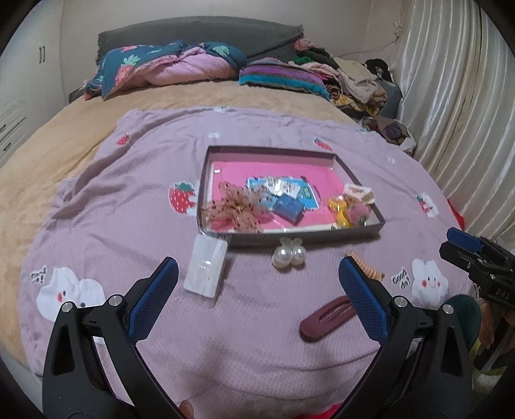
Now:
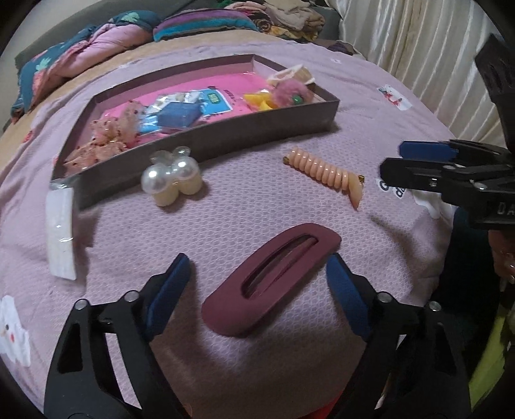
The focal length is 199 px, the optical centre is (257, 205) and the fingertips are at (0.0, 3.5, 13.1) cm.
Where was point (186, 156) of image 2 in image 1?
[301, 246]
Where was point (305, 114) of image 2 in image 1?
[364, 230]
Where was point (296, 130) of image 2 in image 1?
[355, 238]
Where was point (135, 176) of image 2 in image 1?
[262, 244]
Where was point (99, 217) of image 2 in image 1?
[233, 262]
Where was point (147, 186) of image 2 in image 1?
[278, 257]
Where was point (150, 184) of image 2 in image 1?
[280, 257]
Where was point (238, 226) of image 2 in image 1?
[318, 289]
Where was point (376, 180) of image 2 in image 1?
[391, 277]
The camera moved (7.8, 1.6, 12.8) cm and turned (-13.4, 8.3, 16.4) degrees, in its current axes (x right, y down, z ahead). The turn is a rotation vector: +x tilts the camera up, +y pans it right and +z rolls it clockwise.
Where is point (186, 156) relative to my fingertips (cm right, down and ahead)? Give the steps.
Match in image 1: (301, 246)
Lens distortion: too large to triangulate
Depth by eye: about 13.7 cm
Right of the camera: about -5.3 cm
Down from the camera: about -3.6 cm
From the fingertips = (right, down, depth) - fingertips = (-5.3, -3.6, 13.7) - (0.0, 3.5, 13.1) = (-5.3, -7.1, 0.6) cm
Would the fingertips close on that exact spot? no
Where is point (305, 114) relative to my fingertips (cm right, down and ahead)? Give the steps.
Match in image 1: (364, 230)
Lens distortion: too large to triangulate
Depth by eye: about 17.8 cm
Right of the camera: about 4.8 cm
Down from the camera: about -9.0 cm
From the fingertips = (right, down, depth) - fingertips = (4.8, -9.0, 17.8) - (0.0, 3.5, 13.1) = (4.8, -12.5, 4.7) cm
Would the fingertips close on that exact spot? no
